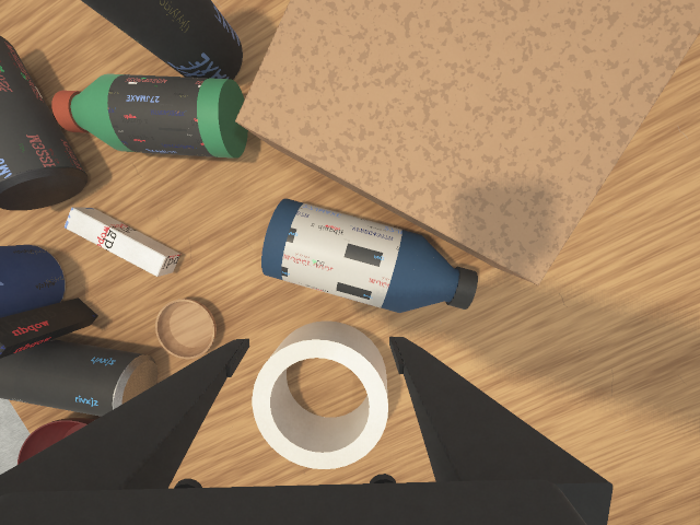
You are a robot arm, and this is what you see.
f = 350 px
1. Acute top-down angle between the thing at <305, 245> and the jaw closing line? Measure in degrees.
15 deg
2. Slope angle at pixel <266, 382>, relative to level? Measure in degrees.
1 deg
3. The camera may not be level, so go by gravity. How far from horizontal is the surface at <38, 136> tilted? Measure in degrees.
69 deg
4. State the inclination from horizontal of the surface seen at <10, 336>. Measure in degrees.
90 deg
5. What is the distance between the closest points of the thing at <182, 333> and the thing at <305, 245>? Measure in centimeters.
7.0 cm
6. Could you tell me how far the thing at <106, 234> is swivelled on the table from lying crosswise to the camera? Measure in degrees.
27 deg
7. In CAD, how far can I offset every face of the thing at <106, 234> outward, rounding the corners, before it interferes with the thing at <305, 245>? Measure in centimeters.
8.9 cm
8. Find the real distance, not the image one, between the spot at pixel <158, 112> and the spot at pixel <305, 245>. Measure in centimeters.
13.7 cm
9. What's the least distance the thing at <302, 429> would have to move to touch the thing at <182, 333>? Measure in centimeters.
5.2 cm
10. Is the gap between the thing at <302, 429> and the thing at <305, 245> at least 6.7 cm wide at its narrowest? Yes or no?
No
